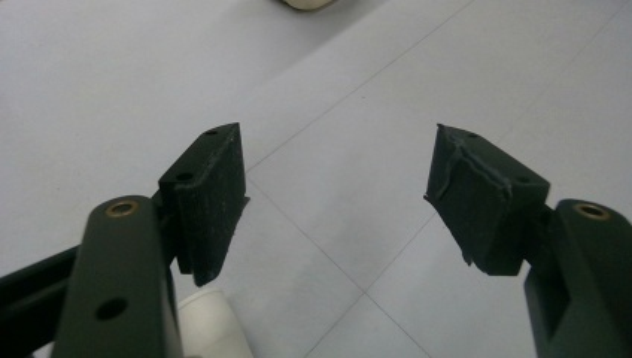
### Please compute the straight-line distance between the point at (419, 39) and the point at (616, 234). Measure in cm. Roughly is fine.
22 centimetres

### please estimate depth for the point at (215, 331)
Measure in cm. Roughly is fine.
12 centimetres

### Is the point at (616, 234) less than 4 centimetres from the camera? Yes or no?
no

